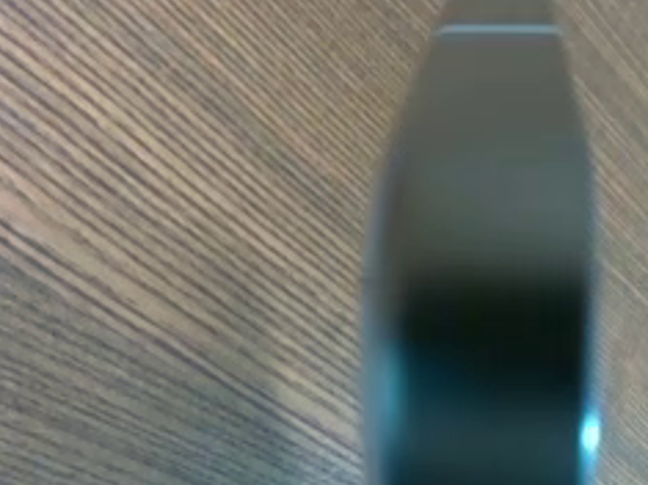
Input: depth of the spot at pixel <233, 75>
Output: It's roughly 21.0 centimeters from the lens.
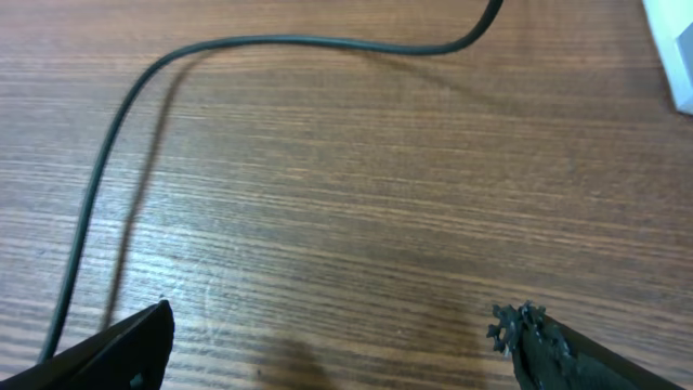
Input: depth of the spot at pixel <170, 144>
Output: It's roughly 16.2 centimeters from the lens.
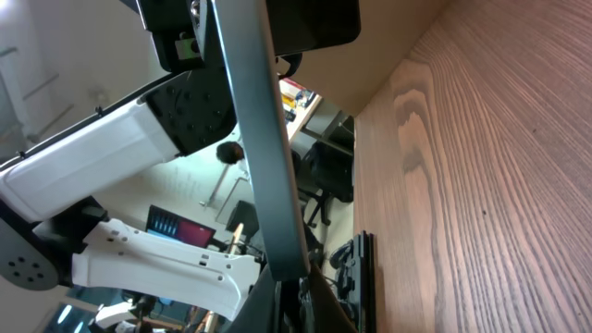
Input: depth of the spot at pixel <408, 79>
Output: It's roughly 59.0 centimeters from the lens.
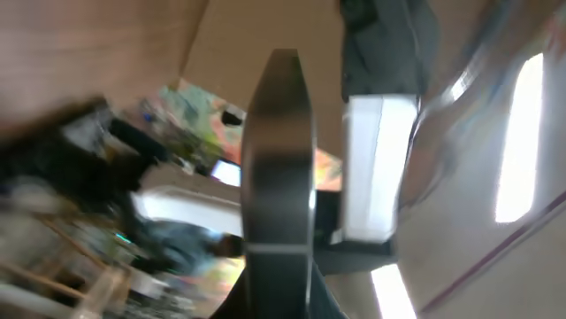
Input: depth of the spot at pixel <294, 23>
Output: It's roughly 73.2 centimeters from the lens.
